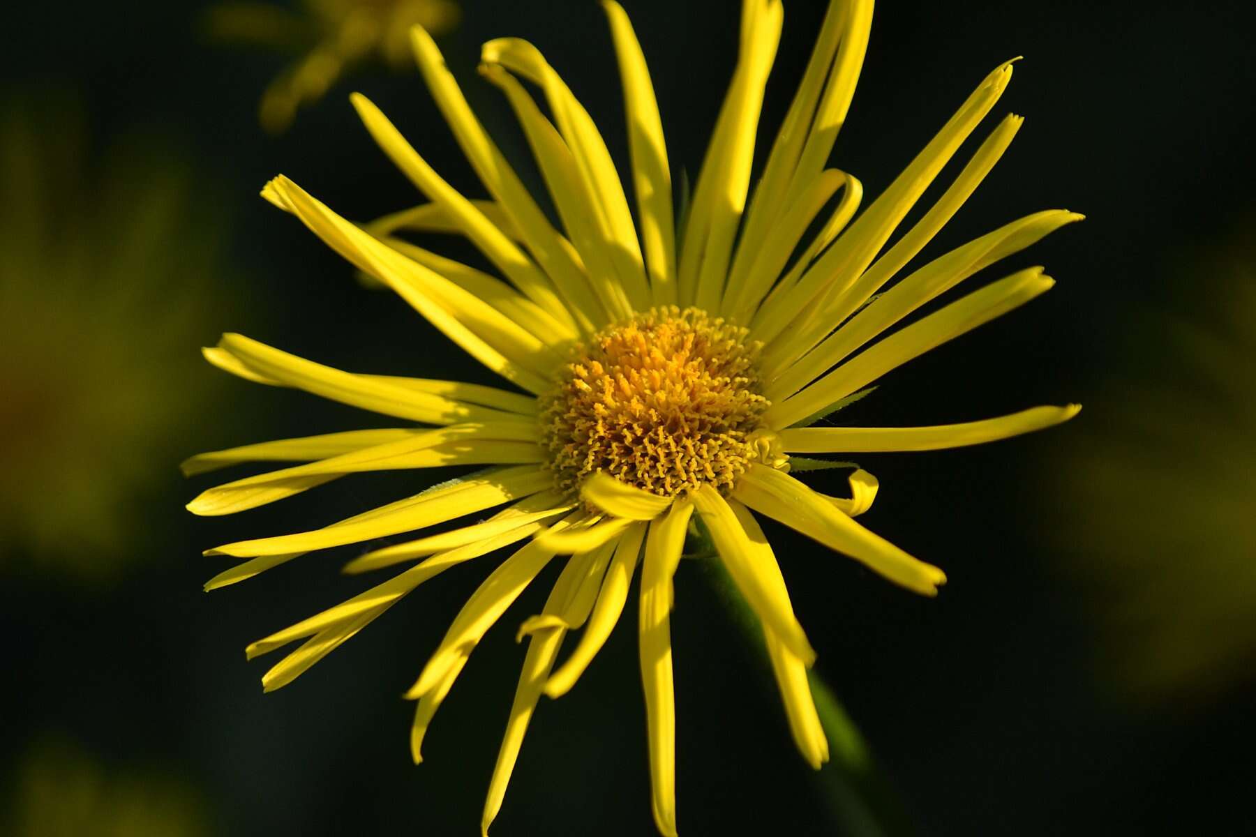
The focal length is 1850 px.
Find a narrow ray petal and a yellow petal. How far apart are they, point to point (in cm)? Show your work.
Narrow ray petal: at (406, 513), depth ≈ 12.3 cm
Yellow petal: at (381, 460), depth ≈ 12.6 cm
Gap across the image ≈ 0.4 cm
Depth gap = 12.6 − 12.3 = 0.3 cm
Distance = √(gap across the image² + depth gap²) = √(0.4² + 0.3²) = 0.5 cm
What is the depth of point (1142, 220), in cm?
14.0
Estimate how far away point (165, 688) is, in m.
0.176
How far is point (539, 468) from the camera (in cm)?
13.4
